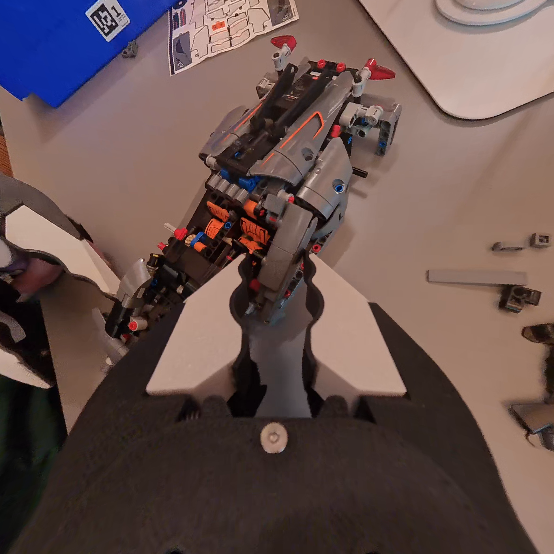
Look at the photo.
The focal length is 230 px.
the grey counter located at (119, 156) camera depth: 11 inches
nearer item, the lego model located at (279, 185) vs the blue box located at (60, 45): the lego model
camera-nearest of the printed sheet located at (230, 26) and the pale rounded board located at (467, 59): the pale rounded board
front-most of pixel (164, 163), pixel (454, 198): pixel (454, 198)
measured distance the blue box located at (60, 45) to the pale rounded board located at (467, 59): 17 inches
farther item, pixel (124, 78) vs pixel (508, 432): pixel (124, 78)
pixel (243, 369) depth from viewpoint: 3 inches
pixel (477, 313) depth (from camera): 6 inches
